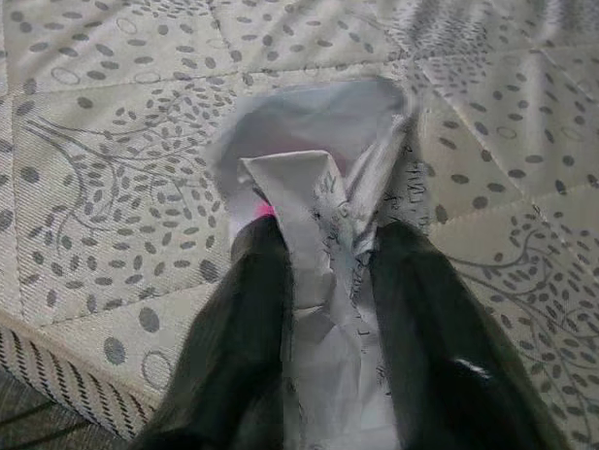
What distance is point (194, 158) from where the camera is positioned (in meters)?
0.15

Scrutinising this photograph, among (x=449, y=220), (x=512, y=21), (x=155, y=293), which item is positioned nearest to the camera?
(x=155, y=293)

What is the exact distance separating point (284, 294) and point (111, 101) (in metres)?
0.14

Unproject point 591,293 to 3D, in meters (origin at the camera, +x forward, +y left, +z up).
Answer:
(0.150, -0.111, -0.026)

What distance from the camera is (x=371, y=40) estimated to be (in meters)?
0.22

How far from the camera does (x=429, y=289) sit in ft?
0.23

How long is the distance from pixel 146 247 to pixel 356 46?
0.517 ft

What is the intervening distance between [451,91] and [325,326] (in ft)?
0.55

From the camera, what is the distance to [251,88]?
0.596 feet

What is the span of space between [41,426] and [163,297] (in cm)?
4.4

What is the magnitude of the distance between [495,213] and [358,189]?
93 mm

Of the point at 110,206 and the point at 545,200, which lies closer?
the point at 110,206

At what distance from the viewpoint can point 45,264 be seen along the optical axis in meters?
0.12

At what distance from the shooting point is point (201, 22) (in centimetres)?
20.3

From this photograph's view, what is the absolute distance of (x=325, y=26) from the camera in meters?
0.22

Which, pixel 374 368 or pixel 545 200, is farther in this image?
pixel 545 200

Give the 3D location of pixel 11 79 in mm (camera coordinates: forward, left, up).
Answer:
(162, 119, 60)

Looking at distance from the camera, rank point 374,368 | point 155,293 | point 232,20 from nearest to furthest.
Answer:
point 374,368
point 155,293
point 232,20

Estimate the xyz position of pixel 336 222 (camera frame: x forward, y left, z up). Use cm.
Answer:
(9.6, -0.9, 0.1)

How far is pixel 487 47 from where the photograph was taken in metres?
0.24

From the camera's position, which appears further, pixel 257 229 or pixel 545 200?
pixel 545 200

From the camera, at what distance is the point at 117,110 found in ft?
0.53

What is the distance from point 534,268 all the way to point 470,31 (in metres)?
0.17
